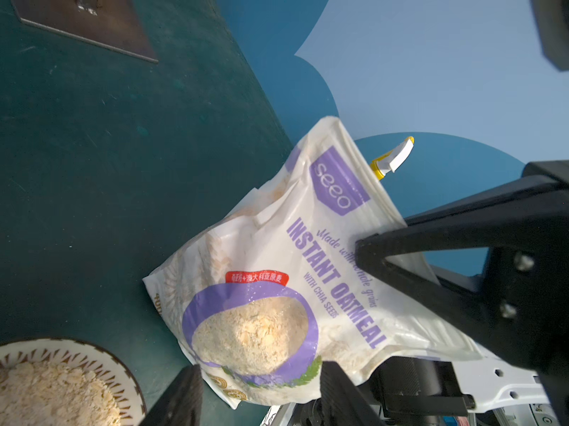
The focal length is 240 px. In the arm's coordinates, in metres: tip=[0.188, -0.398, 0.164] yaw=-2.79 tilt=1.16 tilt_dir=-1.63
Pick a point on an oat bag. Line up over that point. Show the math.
Oat bag: pixel (267, 302)
Spot straight below the gripper: (136, 373)
Gap right in the image ≈ 0.023 m
Gap up in the image ≈ 0.032 m
Image right, in the arm's axes = (cos(yaw), sin(yaw)) = (cos(-2.79), sin(-2.79)) = (-0.939, -0.344)
Image up, in the arm's axes = (-sin(yaw), cos(yaw)) = (0.344, -0.939)
Move = gap right × image right + gap up × image up = 0.023 × (-0.939, -0.344) + 0.032 × (0.344, -0.939) = (-0.011, -0.038) m
Goal = tip + move = (0.188, -0.398) + (-0.011, -0.038) = (0.177, -0.436) m
Length of the move = √((-0.011)² + (-0.038)²) = 0.040 m
Lined up to begin with (within 0.02 m)? 0.040 ≥ 0.02, so no
